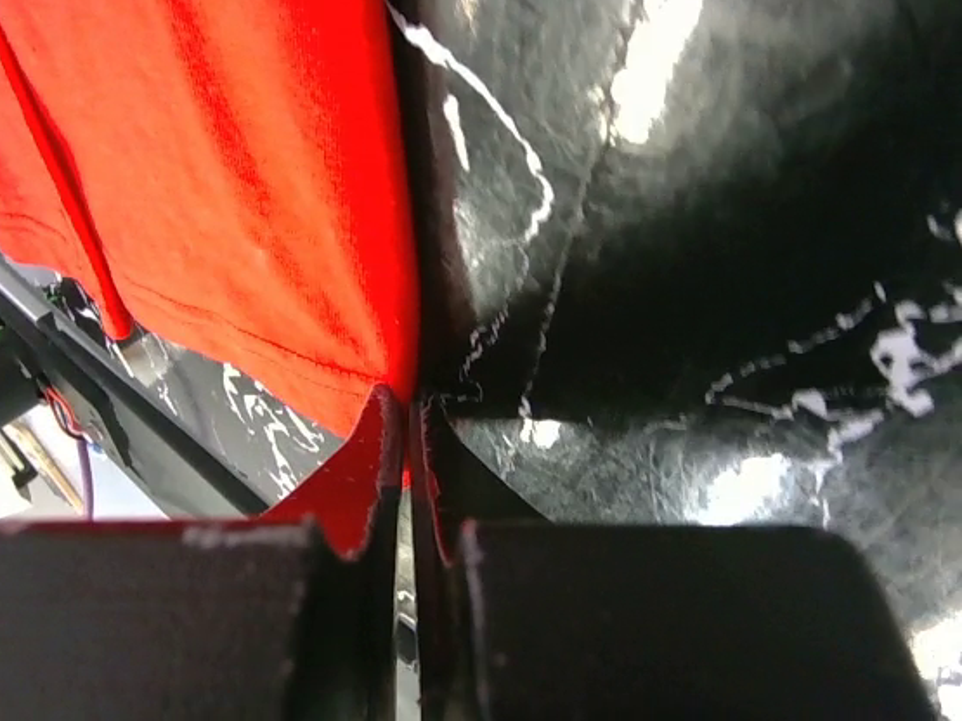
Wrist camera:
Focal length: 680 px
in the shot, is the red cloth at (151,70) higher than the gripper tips yes
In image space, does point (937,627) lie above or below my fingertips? below
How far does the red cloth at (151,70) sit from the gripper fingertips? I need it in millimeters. 88
